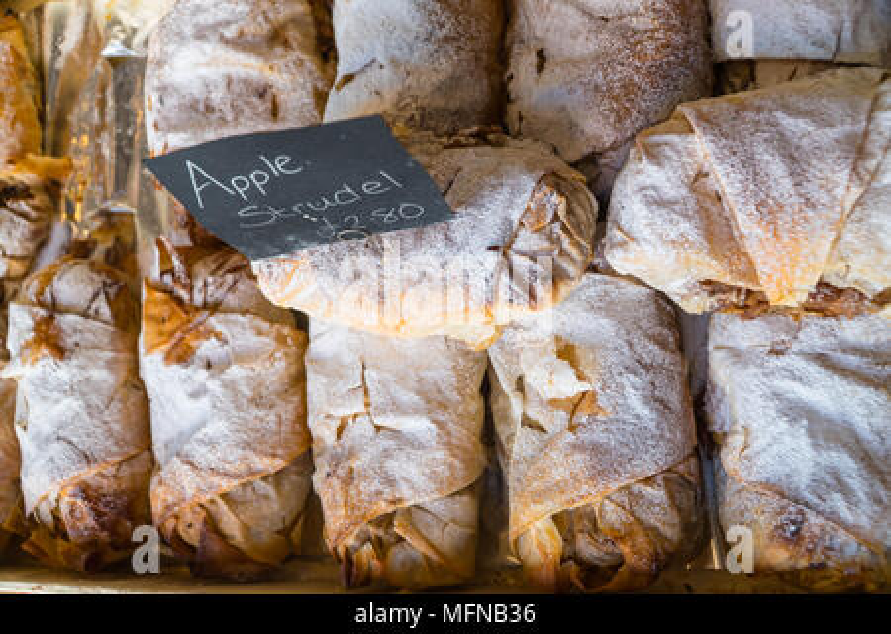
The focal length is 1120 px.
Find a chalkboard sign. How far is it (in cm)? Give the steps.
Location: (303, 185)
Opposite edges: (165, 185), (438, 189)
Size in the image = sqrt((438 - 165)^2 + (189 - 185)^2) = 273 px
True size: about 10.6 cm
Depth = focal length * true size / size in the image = 1120 * 10.6 / 273 = 43.5 cm
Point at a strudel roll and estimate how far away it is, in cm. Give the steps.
Location: (456, 254)
Opposite edges: (274, 302), (591, 199)
Size in the image = sqrt((591 - 274)^2 + (302 - 199)^2) = 333 px
True size: about 13.6 cm
Depth = focal length * true size / size in the image = 1120 * 13.6 / 333 = 45.7 cm
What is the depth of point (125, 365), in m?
0.604
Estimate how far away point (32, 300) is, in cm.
60.1
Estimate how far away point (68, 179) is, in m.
0.674
